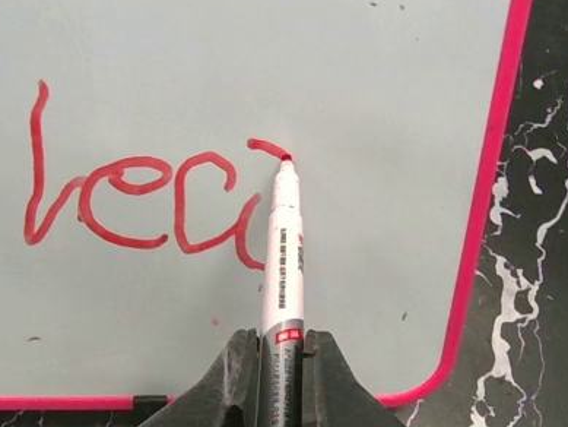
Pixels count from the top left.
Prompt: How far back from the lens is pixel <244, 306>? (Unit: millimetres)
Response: About 233 millimetres

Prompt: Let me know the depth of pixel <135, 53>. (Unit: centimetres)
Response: About 19.3 centimetres

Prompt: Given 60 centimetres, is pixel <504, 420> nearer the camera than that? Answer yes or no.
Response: Yes

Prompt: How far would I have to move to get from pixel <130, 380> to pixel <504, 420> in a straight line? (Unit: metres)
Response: About 0.167 metres

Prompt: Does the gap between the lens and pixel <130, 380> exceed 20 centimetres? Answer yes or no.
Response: Yes

